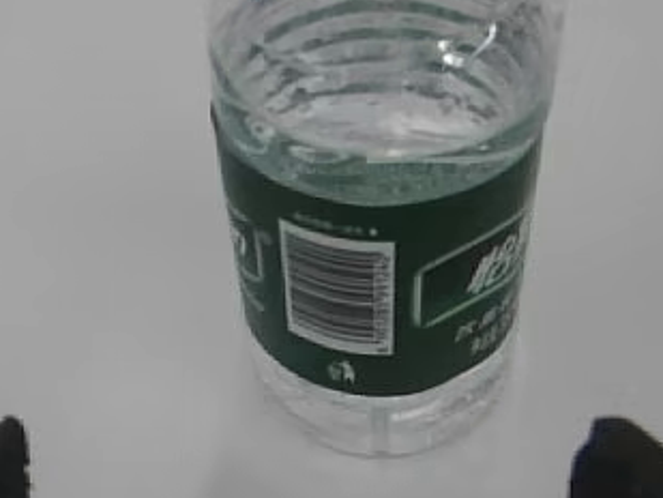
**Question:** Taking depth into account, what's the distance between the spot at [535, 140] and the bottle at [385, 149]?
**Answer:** about 3.1 cm

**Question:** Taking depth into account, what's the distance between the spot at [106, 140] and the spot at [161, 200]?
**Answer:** about 3.3 cm

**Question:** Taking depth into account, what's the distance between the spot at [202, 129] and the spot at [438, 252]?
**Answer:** about 14.7 cm

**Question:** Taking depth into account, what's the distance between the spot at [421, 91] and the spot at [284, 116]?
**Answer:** about 2.2 cm

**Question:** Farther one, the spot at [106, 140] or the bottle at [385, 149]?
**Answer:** the spot at [106, 140]

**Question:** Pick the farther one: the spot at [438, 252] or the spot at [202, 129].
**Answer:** the spot at [202, 129]

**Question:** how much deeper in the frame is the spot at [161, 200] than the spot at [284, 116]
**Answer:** about 12.2 cm

